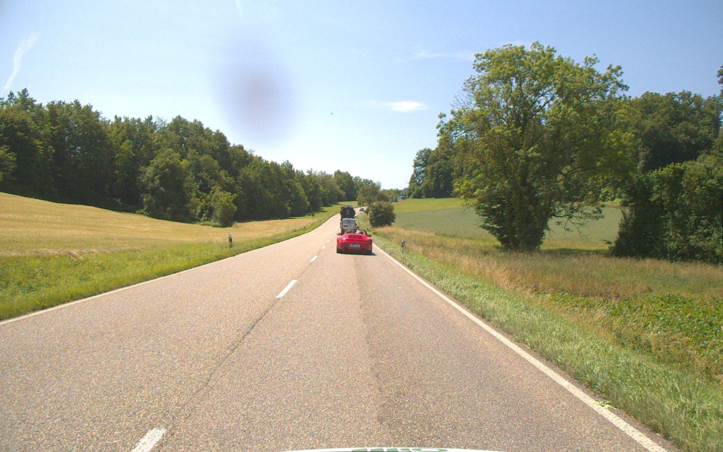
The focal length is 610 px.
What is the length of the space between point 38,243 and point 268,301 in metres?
10.7

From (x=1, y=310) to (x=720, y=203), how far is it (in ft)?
182

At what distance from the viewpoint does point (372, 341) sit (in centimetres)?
789

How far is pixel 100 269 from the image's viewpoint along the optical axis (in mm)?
17892

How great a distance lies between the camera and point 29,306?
998 cm

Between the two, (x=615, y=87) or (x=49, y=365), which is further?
(x=615, y=87)

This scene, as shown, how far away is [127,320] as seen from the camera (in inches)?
364

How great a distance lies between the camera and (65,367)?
20.5 ft

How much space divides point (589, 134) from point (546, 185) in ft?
22.8

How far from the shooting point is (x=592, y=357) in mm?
6720

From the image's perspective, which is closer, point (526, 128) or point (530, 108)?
point (526, 128)

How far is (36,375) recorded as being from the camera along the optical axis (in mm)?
5952

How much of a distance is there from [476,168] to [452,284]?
48185 mm

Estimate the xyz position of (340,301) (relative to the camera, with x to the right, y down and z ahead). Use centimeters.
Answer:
(-54, 150, 1211)

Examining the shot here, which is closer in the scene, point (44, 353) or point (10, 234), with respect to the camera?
point (44, 353)

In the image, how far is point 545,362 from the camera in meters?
7.04

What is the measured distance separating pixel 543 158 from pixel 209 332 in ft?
172

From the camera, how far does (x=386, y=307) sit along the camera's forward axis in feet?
37.6

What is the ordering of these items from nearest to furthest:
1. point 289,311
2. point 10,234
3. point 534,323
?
point 534,323 → point 289,311 → point 10,234

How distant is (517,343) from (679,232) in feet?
172

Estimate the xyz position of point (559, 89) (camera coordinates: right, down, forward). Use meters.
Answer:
(18.13, -11.98, 57.49)

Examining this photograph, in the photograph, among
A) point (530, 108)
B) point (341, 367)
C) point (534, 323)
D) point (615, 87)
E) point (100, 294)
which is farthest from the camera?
point (530, 108)

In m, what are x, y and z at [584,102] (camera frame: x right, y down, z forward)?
(20.24, -10.61, 56.56)
